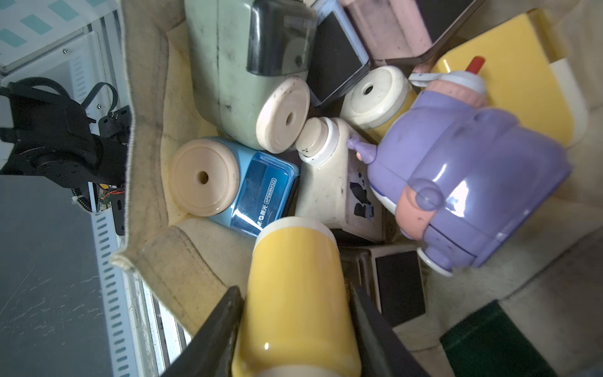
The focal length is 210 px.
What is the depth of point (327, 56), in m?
0.16
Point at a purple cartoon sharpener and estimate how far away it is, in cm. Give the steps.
Position in the image: (463, 173)
Edges: (416, 99), (513, 231)
Size in pixels = √((513 − 416)² + (231 − 99)²) = 164 px
Actual size ≈ 7.7 cm
Distance from the camera = focal length × actual size / size in pixels = 210 × 7.7 / 164 = 9.9 cm
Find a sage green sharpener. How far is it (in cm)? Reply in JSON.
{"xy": [250, 40], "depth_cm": 10.4}
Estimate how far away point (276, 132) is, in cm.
13.7
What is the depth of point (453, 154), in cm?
9.6
